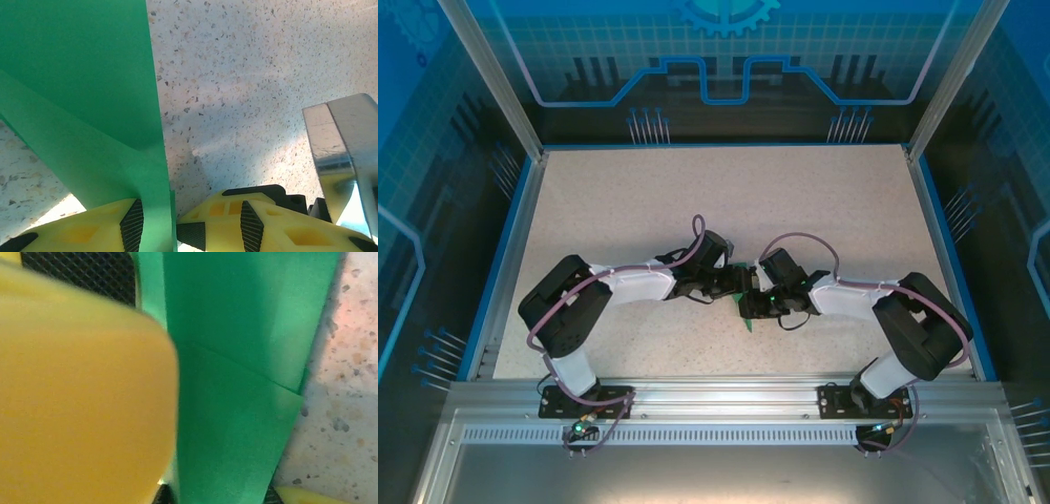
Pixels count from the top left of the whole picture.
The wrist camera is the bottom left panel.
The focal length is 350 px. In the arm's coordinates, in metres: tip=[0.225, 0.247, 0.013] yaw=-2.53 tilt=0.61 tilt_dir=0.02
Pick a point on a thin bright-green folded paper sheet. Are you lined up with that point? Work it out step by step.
Thin bright-green folded paper sheet: at (238, 285)
Going straight down, the gripper lands at: (218, 501)
Offset right in the picture: about 0.005 m
Offset up in the picture: about 0.055 m
Picture right, in the arm's axes = (cos(yaw), sin(yaw)) = (cos(-2.53), sin(-2.53)) = (-0.819, -0.574)
Picture up, in the arm's axes = (-sin(yaw), cos(yaw)) = (0.574, -0.819)
Move = offset right * picture right + offset up * picture up = 0.005 * (-0.819, -0.574) + 0.055 * (0.574, -0.819) = (0.027, -0.048) m
Target = tip + move = (0.225, 0.247) + (0.027, -0.048) = (0.252, 0.199) m
Length of the move = sqrt(0.027^2 + (-0.048)^2) = 0.055 m
Lined up (within 0.02 m)? 0.055 >= 0.02, so no
